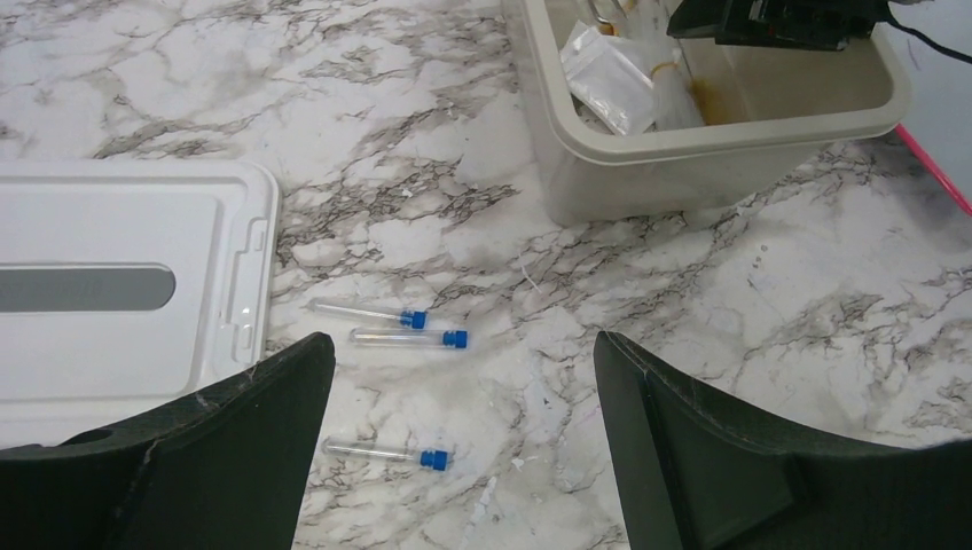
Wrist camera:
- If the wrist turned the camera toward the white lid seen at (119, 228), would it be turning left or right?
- Left.
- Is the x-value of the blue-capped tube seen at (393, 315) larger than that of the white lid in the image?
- Yes.
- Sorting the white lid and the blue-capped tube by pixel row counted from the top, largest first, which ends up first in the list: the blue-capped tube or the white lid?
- The blue-capped tube.
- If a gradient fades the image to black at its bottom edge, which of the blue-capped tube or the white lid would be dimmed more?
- The blue-capped tube.
